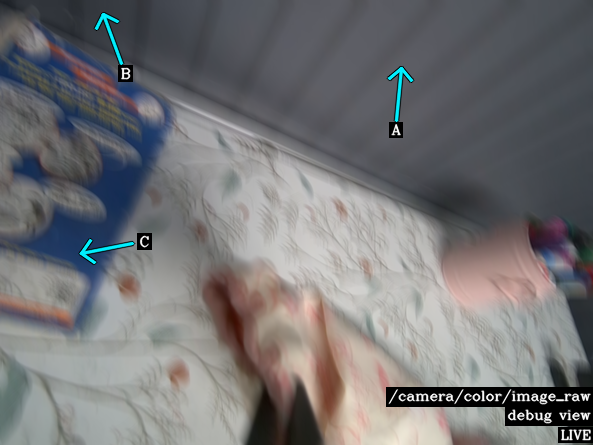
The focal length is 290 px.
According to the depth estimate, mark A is 12.5 inches from the camera.
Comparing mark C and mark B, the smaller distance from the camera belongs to mark C.
